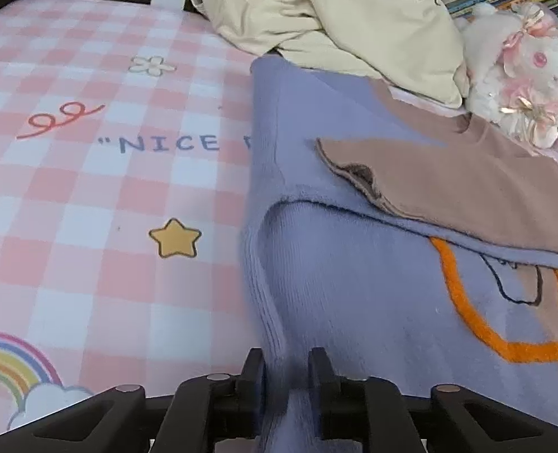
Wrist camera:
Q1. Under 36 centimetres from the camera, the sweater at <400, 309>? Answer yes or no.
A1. yes

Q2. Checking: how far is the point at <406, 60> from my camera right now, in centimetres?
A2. 43.1 centimetres

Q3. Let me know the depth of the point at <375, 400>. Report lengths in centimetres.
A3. 8.7 centimetres

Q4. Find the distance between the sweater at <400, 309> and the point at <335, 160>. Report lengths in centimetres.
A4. 10.4 centimetres

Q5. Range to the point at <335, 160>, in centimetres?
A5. 25.3 centimetres

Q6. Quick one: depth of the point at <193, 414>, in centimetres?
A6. 8.0 centimetres

